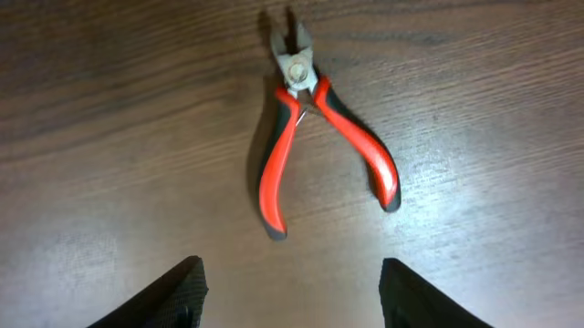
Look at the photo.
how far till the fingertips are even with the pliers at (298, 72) 6.1 centimeters
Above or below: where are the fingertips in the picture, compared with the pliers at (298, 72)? below
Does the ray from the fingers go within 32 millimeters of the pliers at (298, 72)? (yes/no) no
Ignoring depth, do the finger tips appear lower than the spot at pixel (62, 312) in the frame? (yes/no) no
